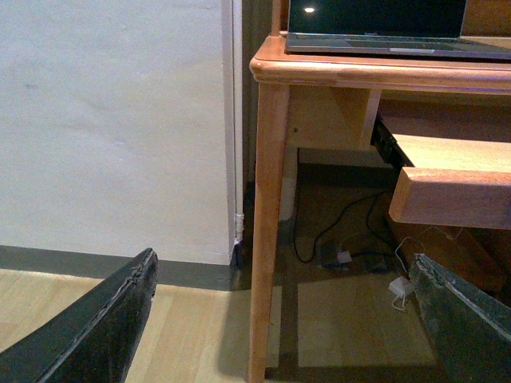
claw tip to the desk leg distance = 32.6 cm
